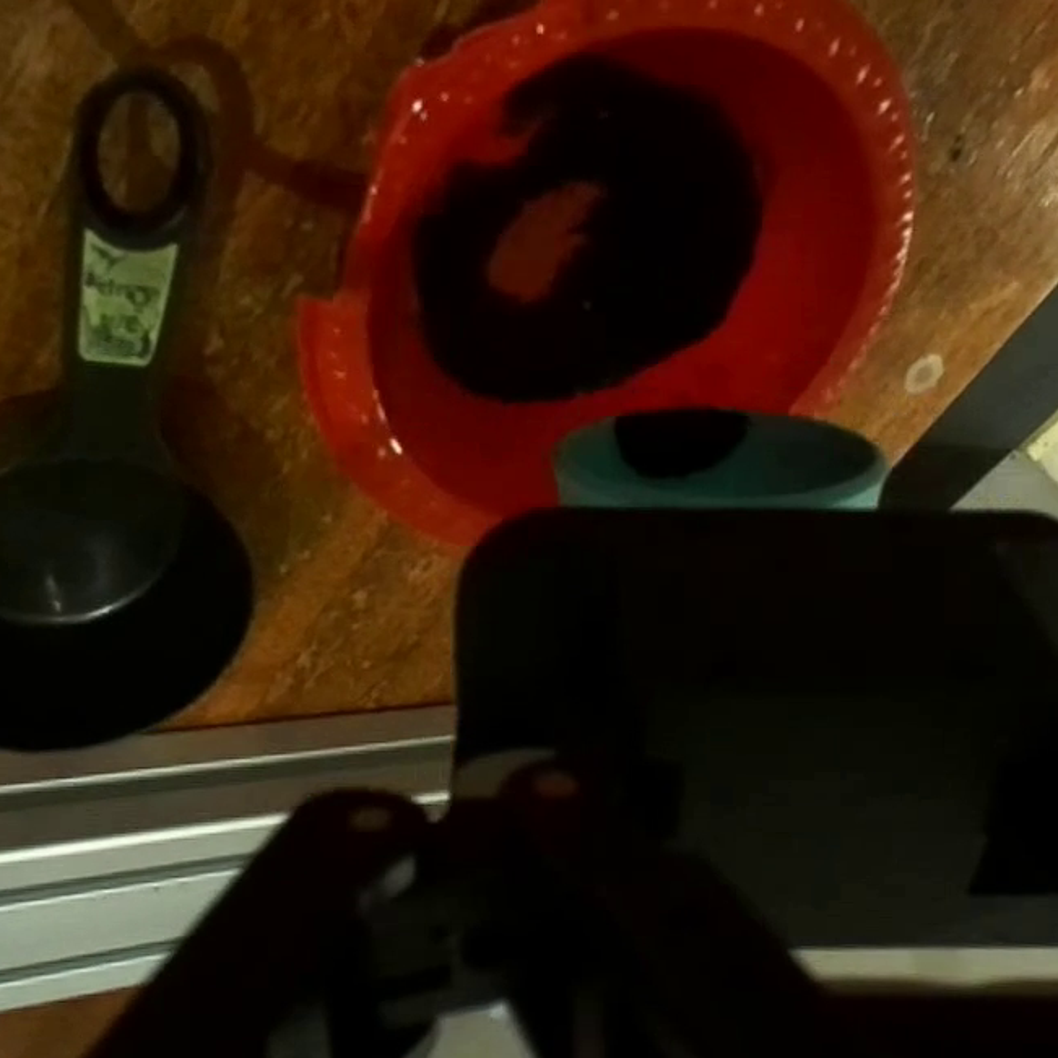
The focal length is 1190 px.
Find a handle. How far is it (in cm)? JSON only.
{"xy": [129, 246], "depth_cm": 22.4}
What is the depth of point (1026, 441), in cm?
178.6
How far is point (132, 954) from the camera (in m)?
0.375
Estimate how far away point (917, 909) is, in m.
0.154
